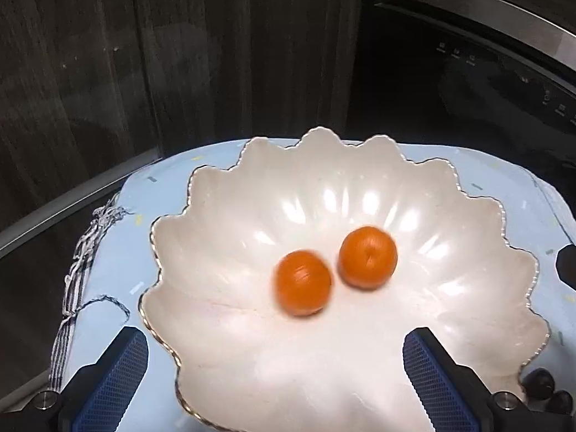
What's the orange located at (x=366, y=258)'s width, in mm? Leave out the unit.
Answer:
46
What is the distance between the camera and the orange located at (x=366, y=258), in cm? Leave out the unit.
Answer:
25.2
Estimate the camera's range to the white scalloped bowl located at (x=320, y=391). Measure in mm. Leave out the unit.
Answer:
210
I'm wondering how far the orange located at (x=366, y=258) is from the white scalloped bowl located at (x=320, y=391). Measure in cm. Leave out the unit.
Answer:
10.4
